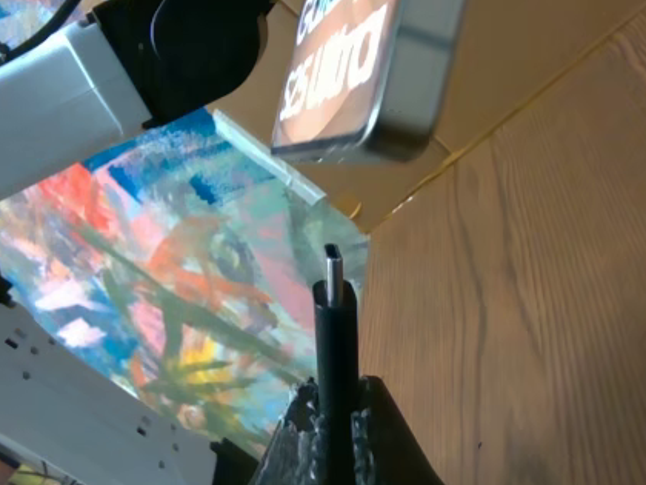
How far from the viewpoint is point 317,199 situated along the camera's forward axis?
889 mm

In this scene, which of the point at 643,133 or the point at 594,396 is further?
the point at 643,133

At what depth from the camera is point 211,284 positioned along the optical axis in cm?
107.7

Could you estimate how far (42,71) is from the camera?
219mm

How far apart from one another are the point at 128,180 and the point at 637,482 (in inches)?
35.51

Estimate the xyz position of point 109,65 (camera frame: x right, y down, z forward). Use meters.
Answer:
(-0.094, -0.078, 0.219)

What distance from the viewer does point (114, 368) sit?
4.399 feet

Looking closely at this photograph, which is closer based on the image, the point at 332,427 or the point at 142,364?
the point at 332,427

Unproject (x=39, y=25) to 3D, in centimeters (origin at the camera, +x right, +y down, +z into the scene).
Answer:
(-47.2, -36.1, 82.1)

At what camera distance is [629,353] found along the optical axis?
349mm

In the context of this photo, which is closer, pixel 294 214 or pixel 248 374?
pixel 294 214

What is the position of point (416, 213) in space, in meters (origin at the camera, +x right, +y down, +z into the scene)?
(0.145, -0.046, 0.780)

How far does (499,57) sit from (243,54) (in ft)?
1.85

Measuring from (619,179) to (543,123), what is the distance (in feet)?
0.64

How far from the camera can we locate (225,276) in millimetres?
1056

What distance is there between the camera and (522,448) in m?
0.37

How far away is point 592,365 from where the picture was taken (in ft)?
1.21

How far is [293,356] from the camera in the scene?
1.17 meters

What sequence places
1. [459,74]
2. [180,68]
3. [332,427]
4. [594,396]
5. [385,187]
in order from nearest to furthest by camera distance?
[332,427], [180,68], [594,396], [459,74], [385,187]

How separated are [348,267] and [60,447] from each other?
0.70 m

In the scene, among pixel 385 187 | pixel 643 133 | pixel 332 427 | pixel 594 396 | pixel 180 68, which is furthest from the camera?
pixel 385 187

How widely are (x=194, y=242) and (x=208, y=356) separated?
355mm

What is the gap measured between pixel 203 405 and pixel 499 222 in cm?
106.2
